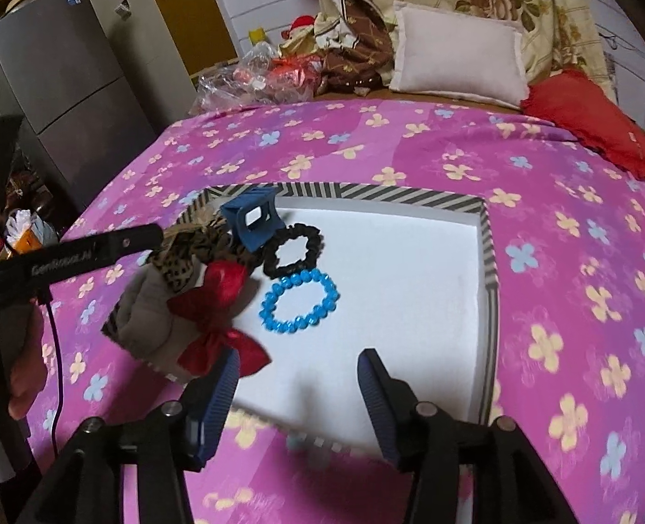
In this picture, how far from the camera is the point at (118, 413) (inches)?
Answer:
7.4 in from the camera.
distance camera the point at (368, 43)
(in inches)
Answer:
Roughly 25.6 in.
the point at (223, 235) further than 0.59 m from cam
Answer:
No
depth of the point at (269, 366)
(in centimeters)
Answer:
The depth is 20.1 cm.
